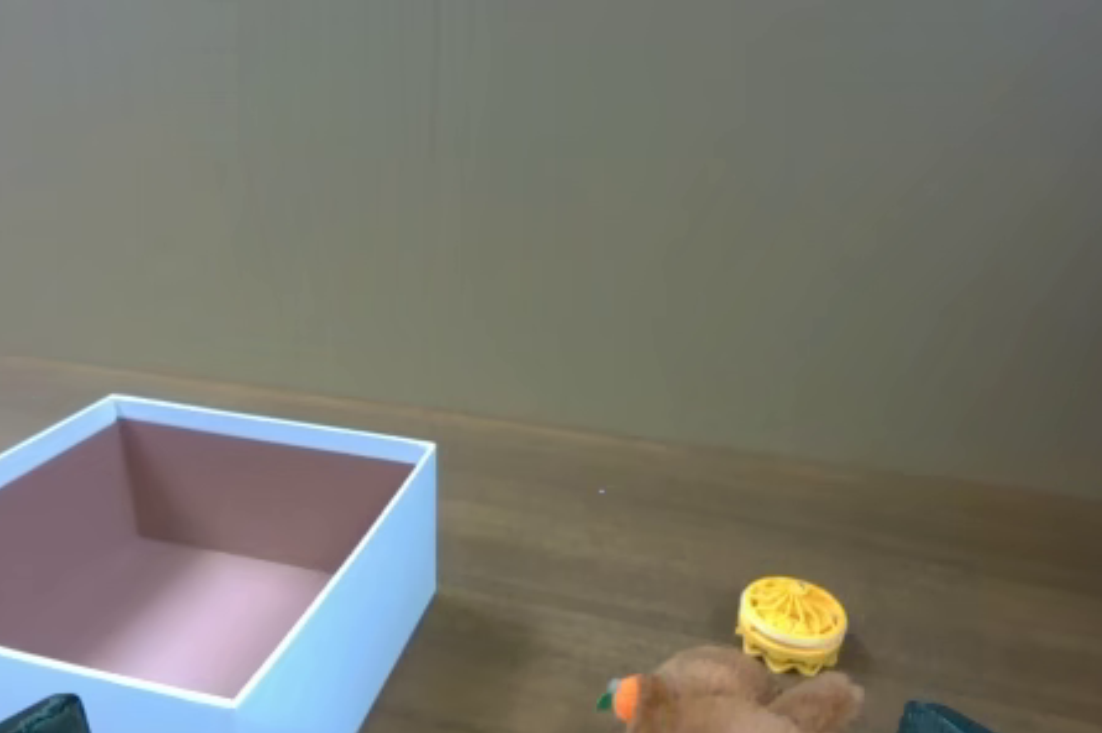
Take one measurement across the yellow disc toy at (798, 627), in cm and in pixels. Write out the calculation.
Real size ≈ 4.8 cm
Opposite edges: (739, 613), (842, 639)
Size in pixels = √((842 - 739)² + (639 - 613)²) = 106 px
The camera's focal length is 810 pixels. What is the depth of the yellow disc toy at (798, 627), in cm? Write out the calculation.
Distance from the camera = focal length · real size / size in pixels = 810 · 4.8 / 106 = 36.7 cm
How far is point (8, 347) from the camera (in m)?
0.759
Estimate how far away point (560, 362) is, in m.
0.629
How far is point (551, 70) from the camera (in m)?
0.542
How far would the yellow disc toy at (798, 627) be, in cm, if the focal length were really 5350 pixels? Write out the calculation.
Distance from the camera = focal length · real size / size in pixels = 5350 · 4.8 / 106 = 242.3 cm
